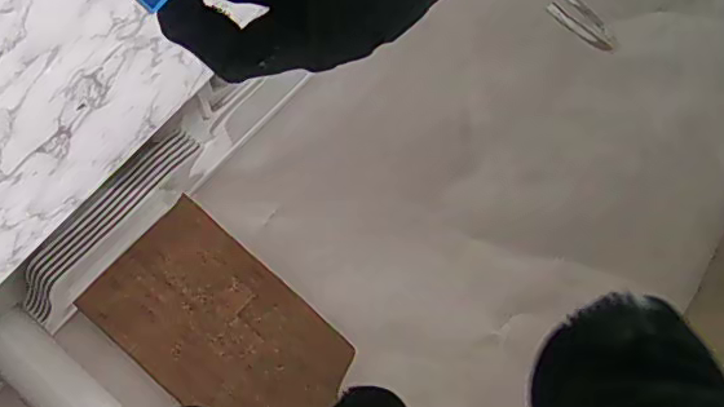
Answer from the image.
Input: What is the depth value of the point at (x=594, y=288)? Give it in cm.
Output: It's about 86.5 cm away.
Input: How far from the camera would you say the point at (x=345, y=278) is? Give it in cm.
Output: I'd say 79.1 cm.
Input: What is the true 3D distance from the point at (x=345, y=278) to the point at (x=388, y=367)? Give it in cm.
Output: roughly 10.3 cm
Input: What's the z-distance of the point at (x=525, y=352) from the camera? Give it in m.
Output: Somewhere near 0.825 m.
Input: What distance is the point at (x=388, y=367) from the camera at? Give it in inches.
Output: It's roughly 30.7 in from the lens.
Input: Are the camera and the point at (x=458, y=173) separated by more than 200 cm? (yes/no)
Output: No
